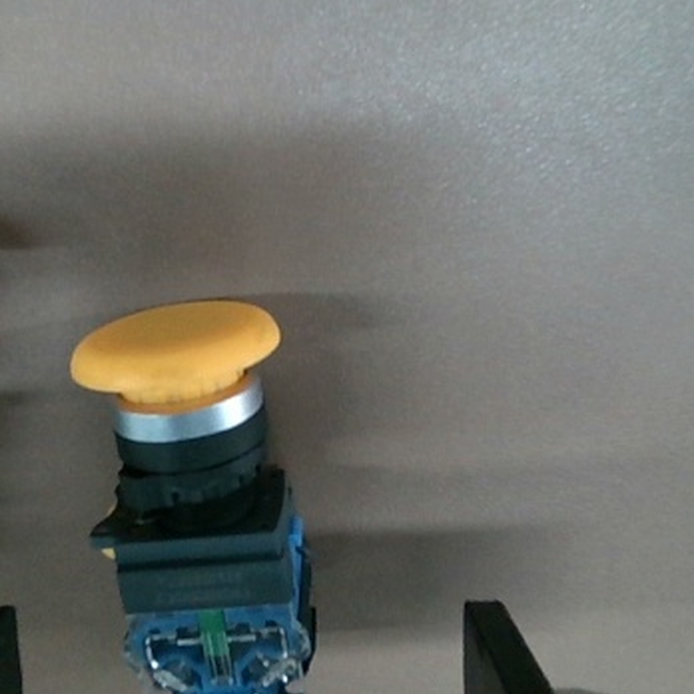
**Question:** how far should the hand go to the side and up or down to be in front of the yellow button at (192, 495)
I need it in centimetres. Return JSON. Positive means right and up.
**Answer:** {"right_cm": -0.8, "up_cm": 3.3}

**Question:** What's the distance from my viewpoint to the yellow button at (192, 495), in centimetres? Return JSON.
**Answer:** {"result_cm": 14.3}

